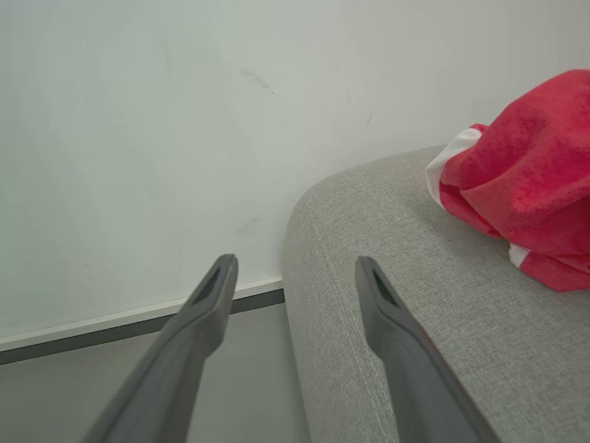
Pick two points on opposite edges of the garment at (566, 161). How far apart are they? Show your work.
Actual size ≈ 11.2 cm
Edge pixels: (555, 288), (575, 70)
Size in pixels = √((575 − 555)² + (288 − 70)²) = 219 px
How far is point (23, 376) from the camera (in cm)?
55.4
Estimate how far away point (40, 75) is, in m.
0.350
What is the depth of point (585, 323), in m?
0.143
